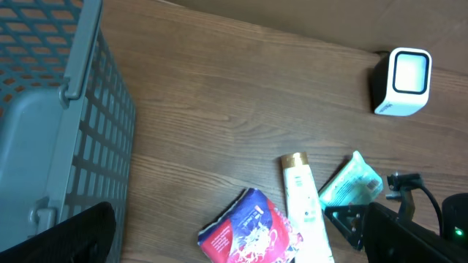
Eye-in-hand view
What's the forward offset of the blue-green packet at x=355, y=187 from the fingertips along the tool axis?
28.9 centimetres

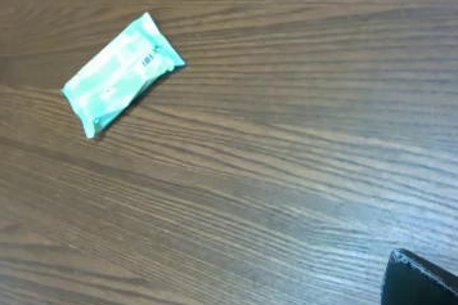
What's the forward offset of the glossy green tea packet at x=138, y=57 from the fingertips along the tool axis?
36.2 centimetres

